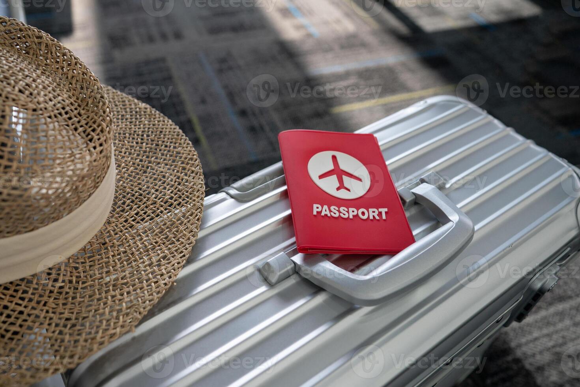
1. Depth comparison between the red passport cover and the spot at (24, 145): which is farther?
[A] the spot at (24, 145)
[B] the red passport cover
B
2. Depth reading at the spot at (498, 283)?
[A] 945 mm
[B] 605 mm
B
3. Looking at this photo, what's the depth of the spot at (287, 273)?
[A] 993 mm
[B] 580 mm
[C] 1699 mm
B
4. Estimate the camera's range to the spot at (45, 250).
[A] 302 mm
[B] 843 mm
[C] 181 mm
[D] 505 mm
D
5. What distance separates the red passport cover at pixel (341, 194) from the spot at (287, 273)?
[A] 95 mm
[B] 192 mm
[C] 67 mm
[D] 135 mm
A
